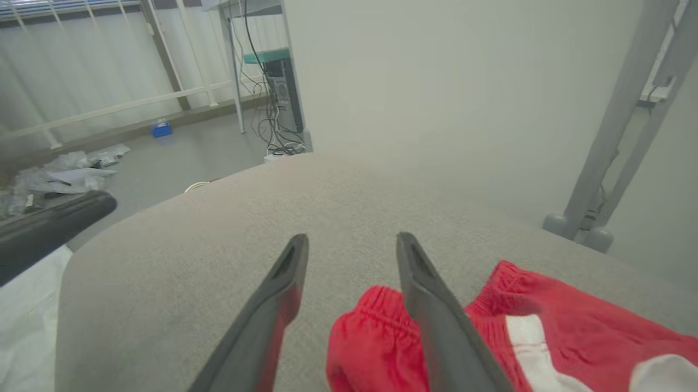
<question>Let me know the depth of the spot at pixel (516, 201).
A) 7.0cm
B) 14.0cm
C) 28.2cm
D) 56.6cm</question>
<answer>D) 56.6cm</answer>
<question>Let me know the depth of the spot at pixel (108, 104).
A) 348.9cm
B) 85.7cm
C) 172.9cm
D) 704.0cm</question>
<answer>C) 172.9cm</answer>
<question>Let me know the depth of the spot at pixel (553, 73).
A) 28.8cm
B) 43.1cm</question>
<answer>B) 43.1cm</answer>
<question>Let me know the depth of the spot at pixel (292, 147).
A) 74.8cm
B) 109.1cm
C) 158.9cm</question>
<answer>C) 158.9cm</answer>
<question>Let me know the depth of the spot at pixel (146, 287).
A) 14.9cm
B) 28.2cm</question>
<answer>B) 28.2cm</answer>
<question>Let me know the depth of the spot at pixel (282, 56).
A) 59.8cm
B) 27.4cm
C) 130.3cm
D) 12.6cm</question>
<answer>C) 130.3cm</answer>
<question>please estimate depth for the spot at pixel (314, 194)
A) 42.7cm
B) 180.3cm
C) 87.7cm
D) 20.8cm</question>
<answer>A) 42.7cm</answer>
<question>Report the point-to-point distance between the spot at pixel (146, 287) and the spot at pixel (292, 147).
A) 136.4cm
B) 84.4cm
C) 52.2cm</question>
<answer>A) 136.4cm</answer>
